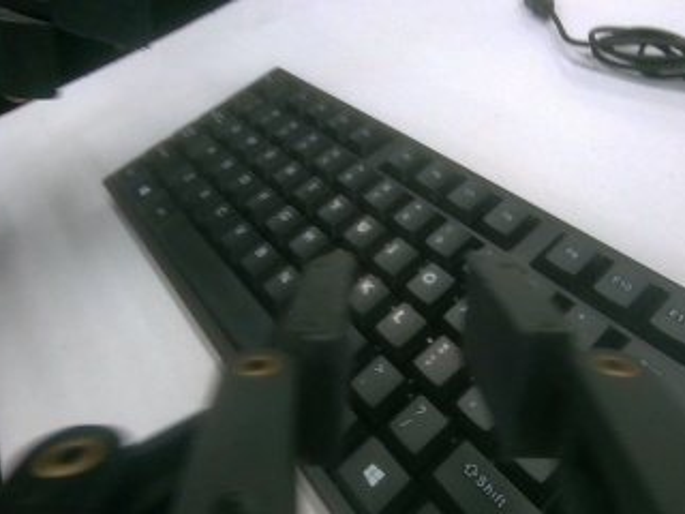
Let me know the depth of the keys at pixel [341, 202]. Tell me briefly.
Looking through the camera, the keys at pixel [341, 202] is about 0.203 m away.
Let me know the depth of point [120, 384]. Tell me briefly.
Looking through the camera, point [120, 384] is about 0.199 m away.
Let me know the depth of point [191, 63]. Tell me briefly.
Looking through the camera, point [191, 63] is about 0.372 m away.
Let me know the depth of point [596, 390]. Tell me briefly.
Looking through the camera, point [596, 390] is about 0.061 m away.
Let me know the depth of point [275, 195]. Tell me briefly.
Looking through the camera, point [275, 195] is about 0.218 m away.
Let me know the depth of point [591, 232]. Tell me briefly.
Looking through the camera, point [591, 232] is about 0.190 m away.
I'd like to know the distance between point [206, 204] and point [638, 348]. Tell me briefly.
The actual distance between point [206, 204] and point [638, 348] is close to 0.189 m.
